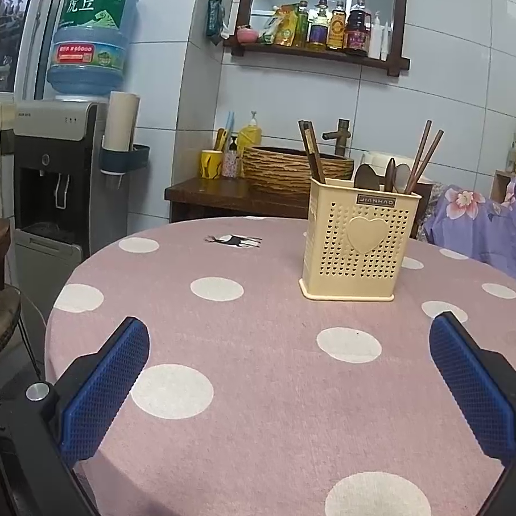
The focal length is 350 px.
- Is the cream utensil holder @ 360,242 narrow enough to go between the gripper's fingers at their full opening of 66 millimeters? Write 1 for yes and 0 for no.
- 0
- Must the cream utensil holder @ 360,242 go left or right to be in the horizontal centre of the picture?
- Left
